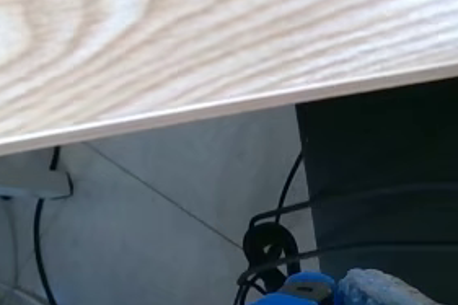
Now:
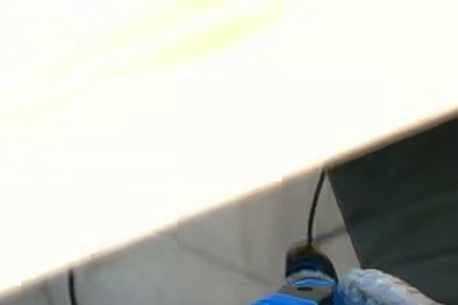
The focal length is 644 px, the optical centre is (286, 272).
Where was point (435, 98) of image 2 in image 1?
[393, 60]
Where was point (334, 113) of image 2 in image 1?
[290, 54]
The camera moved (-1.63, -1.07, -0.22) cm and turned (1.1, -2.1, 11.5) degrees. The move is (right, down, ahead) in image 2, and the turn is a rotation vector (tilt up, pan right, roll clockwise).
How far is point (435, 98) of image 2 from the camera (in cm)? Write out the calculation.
Match in image 1: (393, 60)
Lens distortion: small
Without the rotation = (393, 60) rotated by (-1.1, 2.1, -11.5) degrees = (373, 53)
Disparity in x = 373 - 435 = -62 px
Pixels from centre = 373 - 286 = 87 px
Depth = (focal length * move right - pixels from centre * move ahead) / disparity = (644 * (-1.63) - 87 * (-0.22)) / (-62) = (-1049.72 - (-19.14)) / (-62) = -1030.58 / (-62) = 16.6 cm
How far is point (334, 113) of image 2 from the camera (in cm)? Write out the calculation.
Match in image 1: (290, 54)
Lens distortion: small
Without the rotation = (290, 54) rotated by (-1.1, 2.1, -11.5) degrees = (271, 69)
Disparity in x = 271 - 334 = -63 px
Pixels from centre = 271 - 286 = -15 px
Depth = (focal length * move right - pixels from centre * move ahead) / disparity = (644 * (-1.63) - (-15) * (-0.22)) / (-63) = (-1049.72 - 3.3) / (-63) = -1053.02 / (-63) = 16.7 cm
